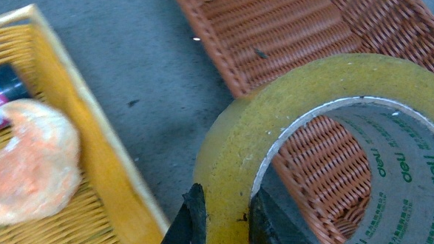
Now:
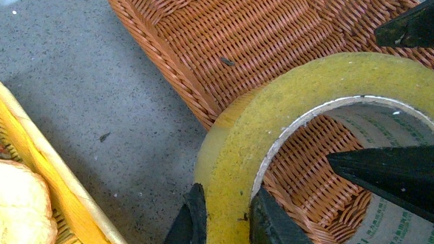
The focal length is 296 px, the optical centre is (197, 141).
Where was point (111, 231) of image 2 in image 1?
[140, 184]
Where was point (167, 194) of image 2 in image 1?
[186, 167]
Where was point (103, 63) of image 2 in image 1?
[142, 33]
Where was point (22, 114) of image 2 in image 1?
[67, 61]
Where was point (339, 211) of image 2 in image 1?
[345, 210]
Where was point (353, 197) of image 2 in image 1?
[360, 198]
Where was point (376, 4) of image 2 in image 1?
[407, 27]
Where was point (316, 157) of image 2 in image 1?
[330, 156]
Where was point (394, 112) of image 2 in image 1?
moved
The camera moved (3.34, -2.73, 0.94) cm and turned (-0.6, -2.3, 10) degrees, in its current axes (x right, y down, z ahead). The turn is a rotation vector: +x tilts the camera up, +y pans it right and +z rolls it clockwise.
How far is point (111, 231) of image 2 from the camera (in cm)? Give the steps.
Match in image 1: (140, 184)
Lens distortion: small
With the camera's turn undone = (140, 184) rotated by (0.6, 2.3, -10) degrees = (160, 189)
Disparity in x = 160 - 111 = 49 px
Pixels from centre = 160 - 197 = -37 px
Depth = (focal length * move right - pixels from centre * move ahead) / disparity = (296 * 3.34 - (-37) * 0.94) / 49 = (988.64 - (-34.78)) / 49 = 1023.42 / 49 = 20.9 cm
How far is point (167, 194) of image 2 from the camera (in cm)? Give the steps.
Match in image 1: (186, 167)
Lens distortion: small
With the camera's turn undone = (186, 167) rotated by (0.6, 2.3, -10) degrees = (202, 164)
Disparity in x = 202 - 167 = 35 px
Pixels from centre = 202 - 197 = 5 px
Depth = (focal length * move right - pixels from centre * move ahead) / disparity = (296 * 3.34 - 5 * 0.94) / 35 = (988.64 - 4.7) / 35 = 983.94 / 35 = 28.1 cm
